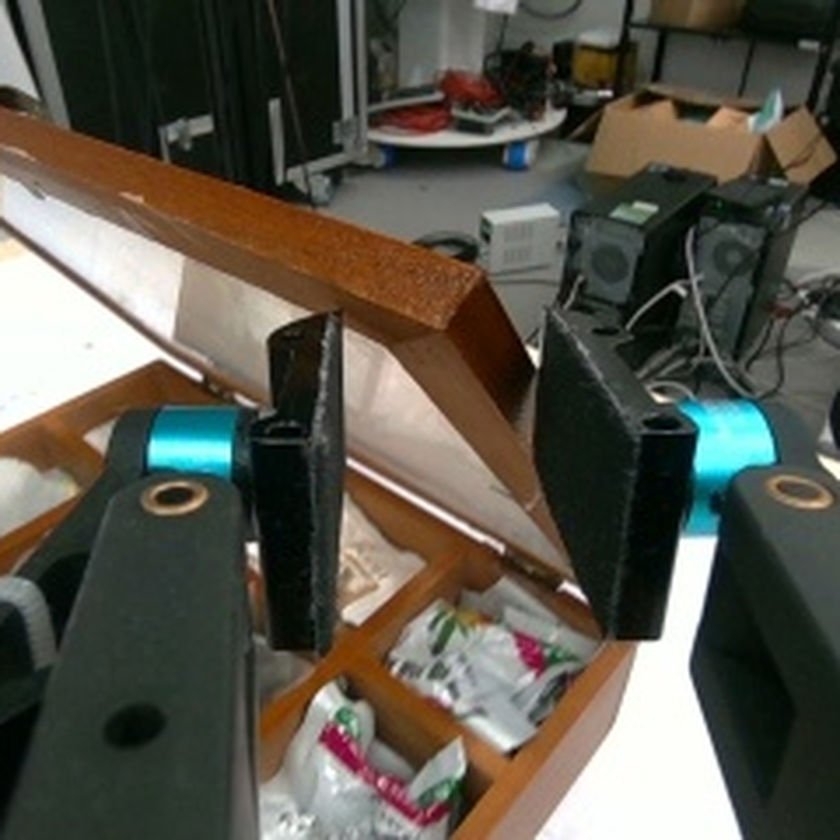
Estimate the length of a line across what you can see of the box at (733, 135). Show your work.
True size ≈ 67.4 cm
Opposite edges: (598, 130), (825, 139)
Apparent size = √((825 - 598)² + (139 - 130)²) = 227 px
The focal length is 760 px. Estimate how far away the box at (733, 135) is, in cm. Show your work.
Depth = focal length × true size / apparent size = 760 × 67.4 / 227 = 225.7 cm
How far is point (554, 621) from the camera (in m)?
0.247
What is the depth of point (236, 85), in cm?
174.9
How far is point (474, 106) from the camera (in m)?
2.858
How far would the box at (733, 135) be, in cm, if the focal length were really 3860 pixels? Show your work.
Depth = focal length × true size / apparent size = 3860 × 67.4 / 227 = 1146.1 cm
